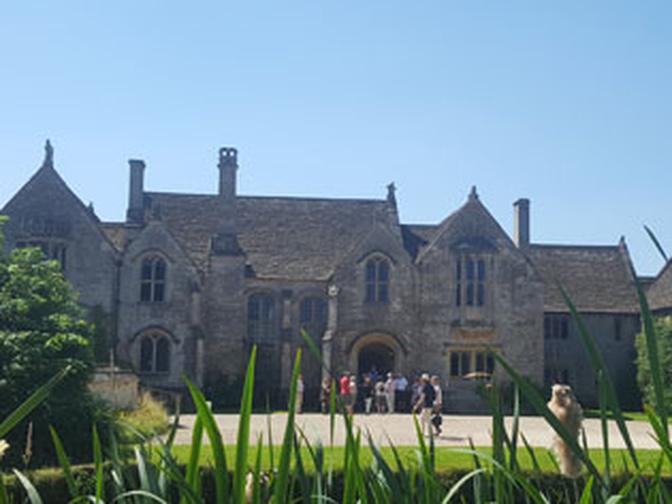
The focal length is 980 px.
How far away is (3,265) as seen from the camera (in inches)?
694

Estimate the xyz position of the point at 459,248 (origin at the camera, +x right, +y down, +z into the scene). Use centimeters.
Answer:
(500, -13, 3934)

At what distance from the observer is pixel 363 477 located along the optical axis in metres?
2.55

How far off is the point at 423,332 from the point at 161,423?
734 inches

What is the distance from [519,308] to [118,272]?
15.6 meters

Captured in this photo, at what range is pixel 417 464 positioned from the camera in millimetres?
2766

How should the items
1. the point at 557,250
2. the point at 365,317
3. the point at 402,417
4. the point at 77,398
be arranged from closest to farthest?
the point at 77,398 < the point at 402,417 < the point at 365,317 < the point at 557,250

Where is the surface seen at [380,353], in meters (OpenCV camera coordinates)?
(1.85, 4.17, 40.15)

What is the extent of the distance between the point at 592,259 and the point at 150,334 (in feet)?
68.2

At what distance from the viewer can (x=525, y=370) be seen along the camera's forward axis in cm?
3807

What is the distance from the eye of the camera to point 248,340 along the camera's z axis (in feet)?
133

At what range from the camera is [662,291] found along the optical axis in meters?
42.6

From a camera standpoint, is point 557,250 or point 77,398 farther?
point 557,250

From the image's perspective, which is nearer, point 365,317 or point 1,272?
point 1,272

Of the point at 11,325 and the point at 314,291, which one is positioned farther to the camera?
the point at 314,291

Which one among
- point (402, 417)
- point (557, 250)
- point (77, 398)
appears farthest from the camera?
point (557, 250)

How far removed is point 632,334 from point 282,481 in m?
41.4

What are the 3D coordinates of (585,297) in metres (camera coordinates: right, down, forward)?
(11.11, 2.03, 42.61)

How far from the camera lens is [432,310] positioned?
39.0m

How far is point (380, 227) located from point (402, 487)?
37.4m

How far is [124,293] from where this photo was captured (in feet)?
126

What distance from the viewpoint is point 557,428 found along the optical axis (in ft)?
6.77

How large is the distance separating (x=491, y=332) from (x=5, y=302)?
81.1 ft
